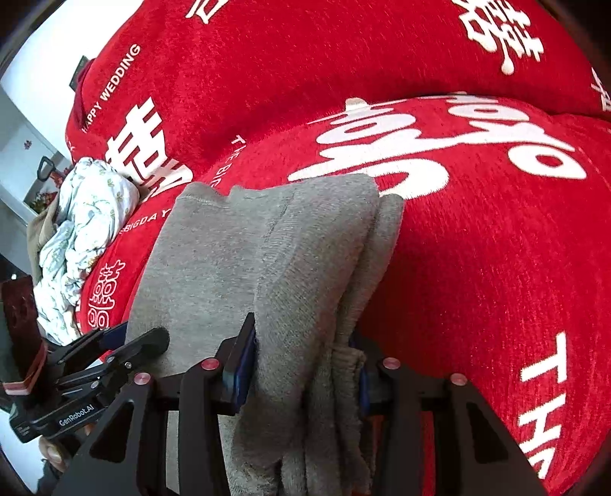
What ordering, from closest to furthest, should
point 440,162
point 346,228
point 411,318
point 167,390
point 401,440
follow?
point 401,440, point 167,390, point 346,228, point 411,318, point 440,162

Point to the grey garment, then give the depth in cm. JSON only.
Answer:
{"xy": [237, 260], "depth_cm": 14.7}

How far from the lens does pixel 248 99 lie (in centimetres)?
33.5

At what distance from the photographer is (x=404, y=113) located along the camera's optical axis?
256mm

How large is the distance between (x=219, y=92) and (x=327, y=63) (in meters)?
0.20

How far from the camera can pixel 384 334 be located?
123 mm

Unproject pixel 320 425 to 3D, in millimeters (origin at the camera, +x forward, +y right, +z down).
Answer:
(75, 8, 65)

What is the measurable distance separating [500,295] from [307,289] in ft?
0.38

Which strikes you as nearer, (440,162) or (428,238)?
(428,238)

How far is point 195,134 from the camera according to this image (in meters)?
0.41

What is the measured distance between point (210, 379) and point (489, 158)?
10.33 inches

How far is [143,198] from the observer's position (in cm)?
61.9

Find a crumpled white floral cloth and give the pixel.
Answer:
[88, 213]

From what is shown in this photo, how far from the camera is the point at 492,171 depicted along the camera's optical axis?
14.3 cm

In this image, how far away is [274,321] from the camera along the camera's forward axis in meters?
0.10

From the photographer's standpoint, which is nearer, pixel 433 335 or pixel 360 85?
pixel 433 335

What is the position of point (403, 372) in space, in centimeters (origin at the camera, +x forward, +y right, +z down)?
(7.1, 3.7, 4.0)

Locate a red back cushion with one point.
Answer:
[305, 57]

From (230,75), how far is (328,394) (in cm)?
45.5

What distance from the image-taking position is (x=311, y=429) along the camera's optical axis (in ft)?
0.25
